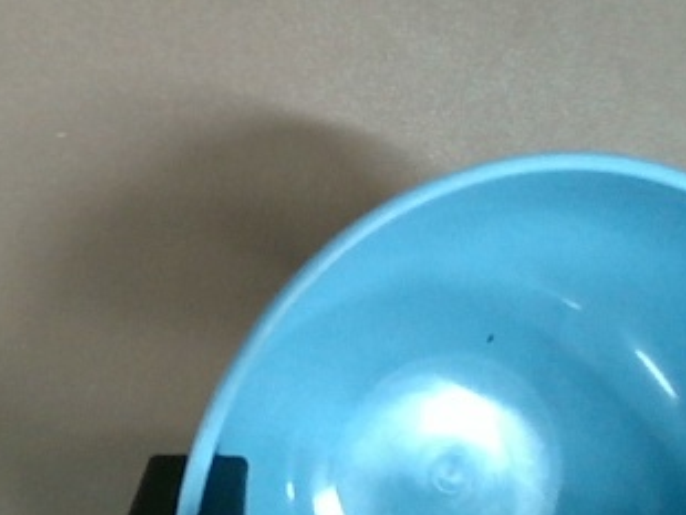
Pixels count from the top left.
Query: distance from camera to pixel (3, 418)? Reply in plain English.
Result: Its depth is about 188 mm.
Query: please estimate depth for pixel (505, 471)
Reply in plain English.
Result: 204 mm from the camera.
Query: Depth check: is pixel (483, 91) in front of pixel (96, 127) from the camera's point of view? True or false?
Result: false
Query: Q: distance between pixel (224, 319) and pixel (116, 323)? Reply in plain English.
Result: Somewhere around 25 mm.
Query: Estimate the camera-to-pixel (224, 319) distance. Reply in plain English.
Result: About 198 mm from the camera.
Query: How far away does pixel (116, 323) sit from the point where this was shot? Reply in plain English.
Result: Roughly 190 mm from the viewpoint.
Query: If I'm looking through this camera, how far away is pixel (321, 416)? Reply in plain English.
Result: That's 192 mm.
